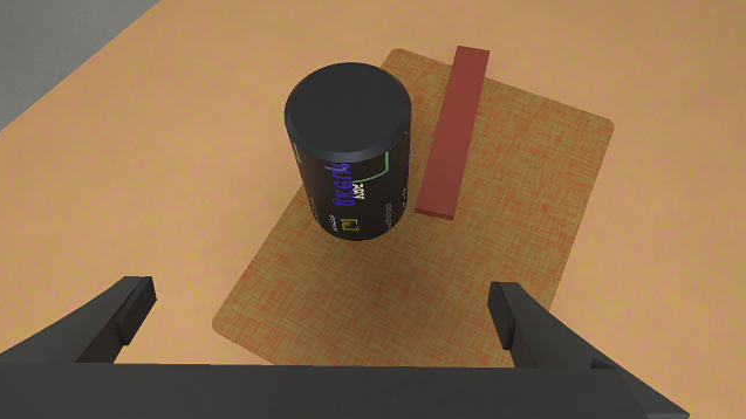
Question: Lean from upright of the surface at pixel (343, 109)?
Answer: About 90 deg.

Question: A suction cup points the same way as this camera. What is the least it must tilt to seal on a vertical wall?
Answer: About 62 deg.

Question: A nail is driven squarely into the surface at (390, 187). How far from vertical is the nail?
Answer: About 90 deg.

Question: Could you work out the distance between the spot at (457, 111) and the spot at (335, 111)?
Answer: About 16 cm.

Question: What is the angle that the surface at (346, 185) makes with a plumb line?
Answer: About 0 deg.

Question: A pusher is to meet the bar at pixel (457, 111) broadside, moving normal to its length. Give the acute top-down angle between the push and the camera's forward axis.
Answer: About 75 deg.

